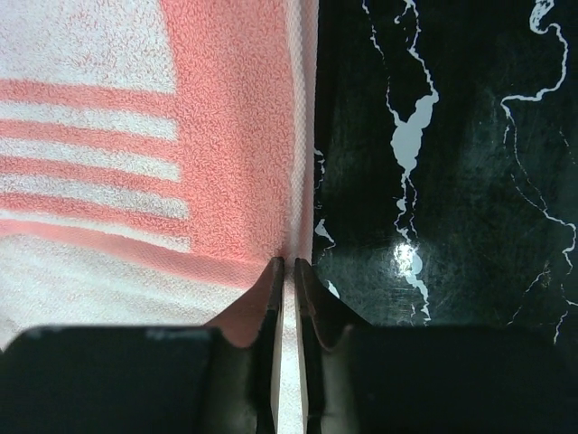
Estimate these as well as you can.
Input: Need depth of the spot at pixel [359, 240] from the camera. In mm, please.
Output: 152mm
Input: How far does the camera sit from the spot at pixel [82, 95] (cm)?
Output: 14.6cm
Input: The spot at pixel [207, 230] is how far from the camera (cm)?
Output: 15.7cm
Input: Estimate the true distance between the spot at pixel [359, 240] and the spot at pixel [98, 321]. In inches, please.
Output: 6.7in
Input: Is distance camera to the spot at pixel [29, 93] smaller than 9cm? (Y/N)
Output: N
